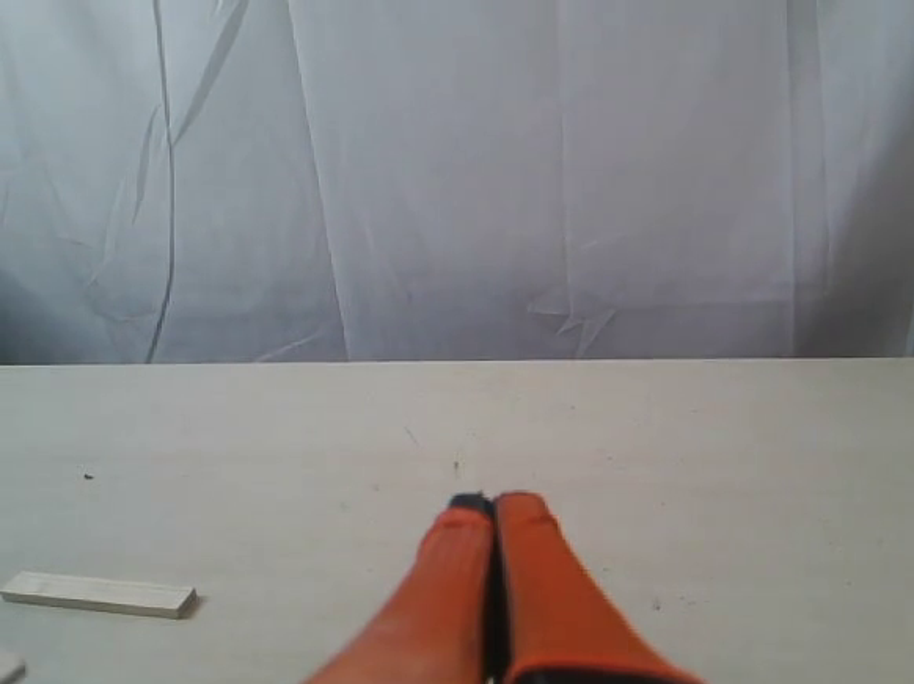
**Question:** left/right + up/down from the gripper's centerline to the stick near x=99, y=593
Answer in cm. Digits only. Count right and down as positive.
**Answer:** (-22.4, +21.7)

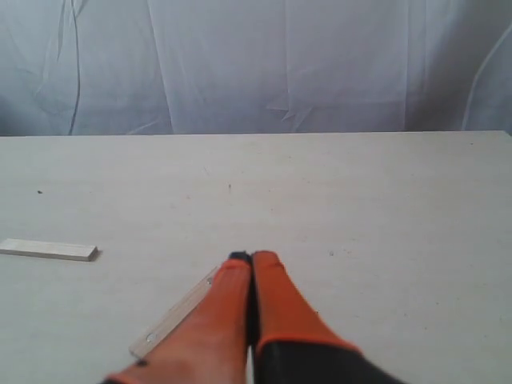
**Question:** left/right + up/down from the gripper's centerline to the dotted stick near x=176, y=313
Answer in cm. Digits only. Use signs: + is right and down.
**Answer:** (-6.8, +17.2)

